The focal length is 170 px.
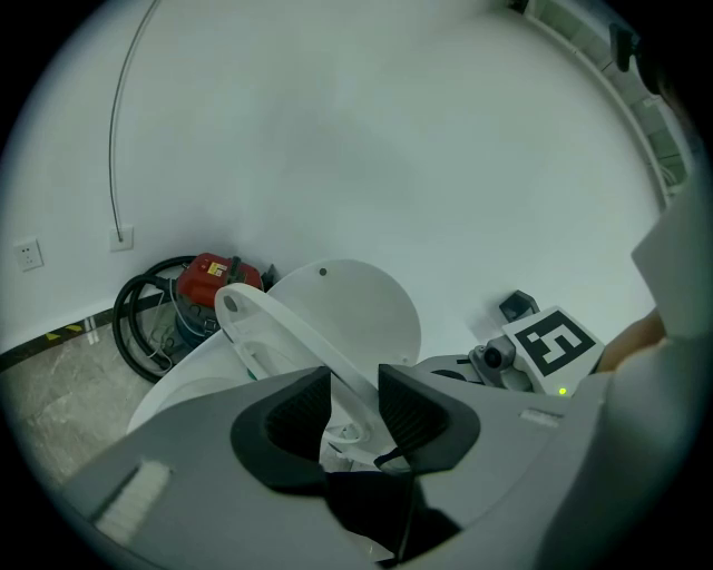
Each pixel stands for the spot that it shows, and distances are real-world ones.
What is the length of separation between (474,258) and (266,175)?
2.906ft

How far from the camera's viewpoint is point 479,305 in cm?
54.9

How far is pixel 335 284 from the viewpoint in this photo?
339 mm

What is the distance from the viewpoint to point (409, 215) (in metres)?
0.549

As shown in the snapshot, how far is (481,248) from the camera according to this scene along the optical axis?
500mm

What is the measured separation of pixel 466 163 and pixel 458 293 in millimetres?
465

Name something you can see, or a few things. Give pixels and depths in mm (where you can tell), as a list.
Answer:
- red vacuum (213,277): 449 mm
- lid (358,307): 338 mm
- toilet seat (274,330)
- bowl (184,395)

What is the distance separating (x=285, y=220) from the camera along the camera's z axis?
694mm

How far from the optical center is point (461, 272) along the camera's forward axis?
54.2 cm

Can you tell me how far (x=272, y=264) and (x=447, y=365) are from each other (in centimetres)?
82.8

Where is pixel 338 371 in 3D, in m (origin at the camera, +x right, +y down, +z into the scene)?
(-0.012, 0.055, 0.100)

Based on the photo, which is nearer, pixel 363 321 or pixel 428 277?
pixel 363 321

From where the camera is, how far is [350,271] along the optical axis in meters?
0.334

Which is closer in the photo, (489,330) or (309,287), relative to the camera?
(309,287)

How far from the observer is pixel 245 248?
0.808 metres

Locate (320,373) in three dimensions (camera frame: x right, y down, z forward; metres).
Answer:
(-0.021, 0.051, 0.089)

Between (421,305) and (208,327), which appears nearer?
(208,327)
